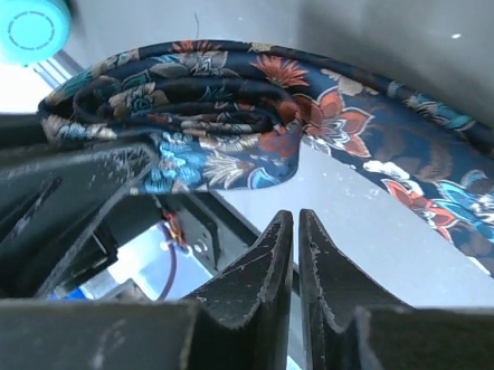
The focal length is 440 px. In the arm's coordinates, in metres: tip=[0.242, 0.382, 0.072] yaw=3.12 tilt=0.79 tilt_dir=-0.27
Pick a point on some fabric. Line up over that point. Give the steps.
Fabric: pixel (228, 108)
Spot straight below the gripper: (361, 167)
Error right in the image ≈ -0.046 m
Error up in the image ≈ 0.017 m
Image right, in the arm's axes = (cos(yaw), sin(yaw)) = (cos(3.12), sin(3.12)) = (-1.000, 0.022)
Image up, in the arm's axes = (-sin(yaw), cos(yaw)) = (-0.022, -1.000)
Move = error right × image right + error up × image up = -0.046 × (-1.000, 0.022) + 0.017 × (-0.022, -1.000) = (0.046, -0.018) m
New position = tip + move = (0.242, 0.382) + (0.046, -0.018) = (0.288, 0.364) m
Length of the move = √(0.046² + (-0.018)²) = 0.049 m
Lined up to begin with (within 0.02 m)? 0.049 ≥ 0.02, so no
